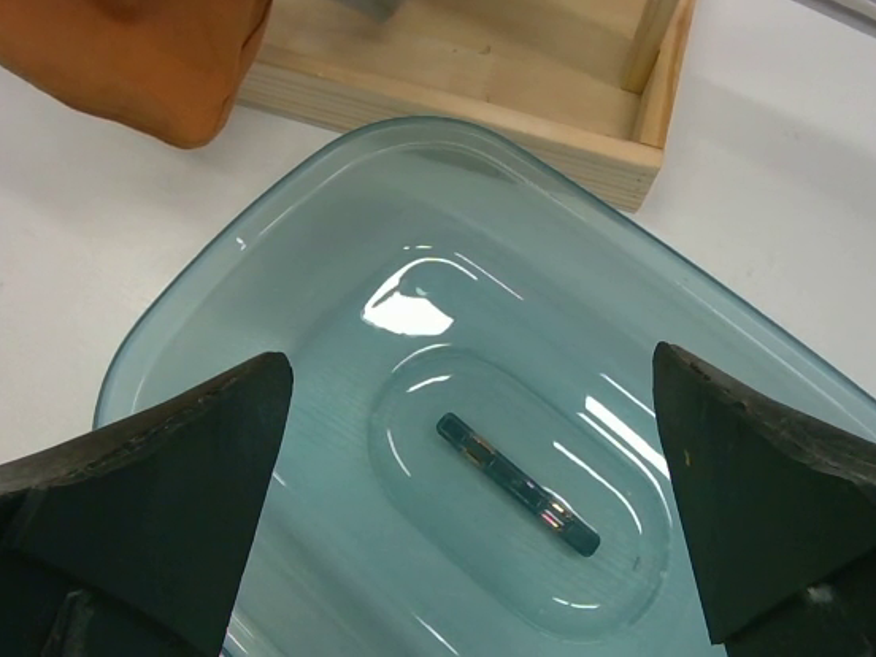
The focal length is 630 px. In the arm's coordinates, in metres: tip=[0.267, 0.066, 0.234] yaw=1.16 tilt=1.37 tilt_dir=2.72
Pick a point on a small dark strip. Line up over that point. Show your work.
Small dark strip: pixel (518, 486)
Spot straight below the gripper: (456, 503)
Error right in the picture ≈ 0.032 m
Error up in the picture ≈ 0.006 m
Picture right, in the arm's axes = (cos(yaw), sin(yaw)) = (cos(1.16), sin(1.16)) = (0.399, 0.917)
Picture up, in the arm's axes = (-sin(yaw), cos(yaw)) = (-0.917, 0.399)
Move = error right · picture right + error up · picture up = 0.032 · (0.399, 0.917) + 0.006 · (-0.917, 0.399) = (0.007, 0.032) m
Goal = tip + move = (0.267, 0.066) + (0.007, 0.032) = (0.274, 0.098) m
Length of the move = √(0.007² + 0.032²) = 0.033 m
Lined up already (within 0.02 m)? 0.033 ≥ 0.02, so no
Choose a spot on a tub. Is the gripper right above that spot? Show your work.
Tub: pixel (457, 197)
Spot straight below the gripper: (456, 503)
Error right in the picture ≈ -0.003 m
Error up in the picture ≈ 0.167 m
Picture right, in the arm's axes = (cos(yaw), sin(yaw)) = (cos(1.16), sin(1.16)) = (0.399, 0.917)
Picture up, in the arm's axes = (-sin(yaw), cos(yaw)) = (-0.917, 0.399)
Move = error right · picture right + error up · picture up = -0.003 · (0.399, 0.917) + 0.167 · (-0.917, 0.399) = (-0.154, 0.064) m
Goal = tip + move = (0.267, 0.066) + (-0.154, 0.064) = (0.113, 0.130) m
Length of the move = √((-0.154)² + 0.064²) = 0.167 m
Lined up (within 0.02 m)? 0.167 ≥ 0.02, so no
